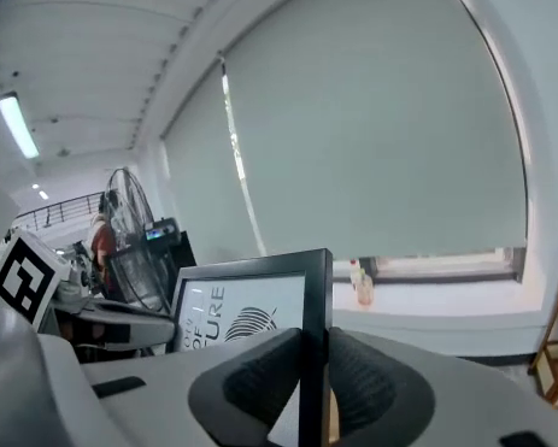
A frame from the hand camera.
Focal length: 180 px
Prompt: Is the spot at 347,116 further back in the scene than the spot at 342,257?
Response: Nope.

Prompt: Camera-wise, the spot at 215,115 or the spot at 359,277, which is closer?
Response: The spot at 359,277.

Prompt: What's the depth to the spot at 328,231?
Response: Roughly 1.26 m.

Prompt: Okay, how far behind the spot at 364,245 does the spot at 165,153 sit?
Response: Roughly 1.96 m.

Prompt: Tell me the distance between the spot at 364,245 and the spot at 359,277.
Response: Roughly 0.22 m.

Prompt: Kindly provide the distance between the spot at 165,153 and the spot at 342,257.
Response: Roughly 3.45 m.

